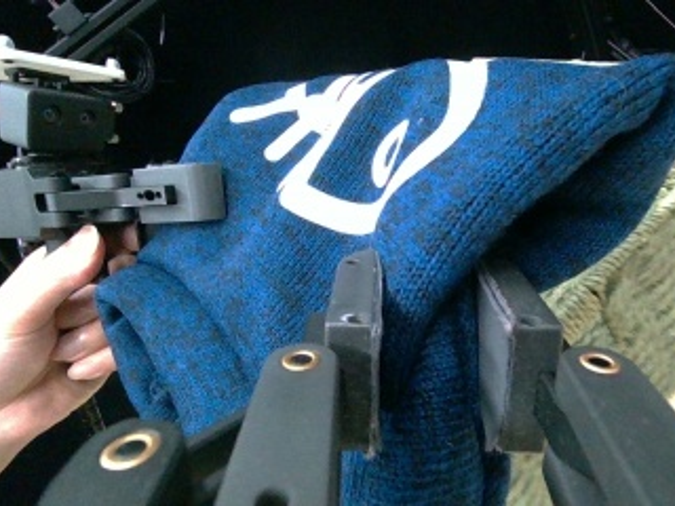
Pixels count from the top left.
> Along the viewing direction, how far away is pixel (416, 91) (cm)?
13.2 centimeters
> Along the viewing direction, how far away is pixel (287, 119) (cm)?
18.6 centimeters
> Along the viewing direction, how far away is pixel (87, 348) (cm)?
23.8 centimeters
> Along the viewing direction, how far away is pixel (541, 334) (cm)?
6.7 centimeters
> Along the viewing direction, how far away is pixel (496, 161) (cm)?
8.2 centimeters
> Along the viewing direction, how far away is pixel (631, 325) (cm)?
20.4 centimeters
